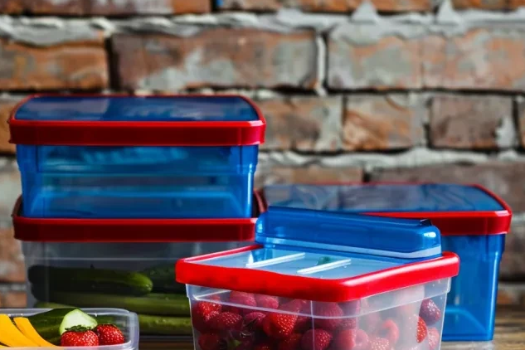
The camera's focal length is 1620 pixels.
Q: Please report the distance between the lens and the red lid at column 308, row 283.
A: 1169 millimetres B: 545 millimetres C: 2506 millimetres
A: A: 1169 millimetres
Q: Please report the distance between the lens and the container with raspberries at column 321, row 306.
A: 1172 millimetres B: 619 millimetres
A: A: 1172 millimetres
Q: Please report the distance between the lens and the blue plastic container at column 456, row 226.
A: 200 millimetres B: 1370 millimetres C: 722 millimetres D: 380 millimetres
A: B: 1370 millimetres
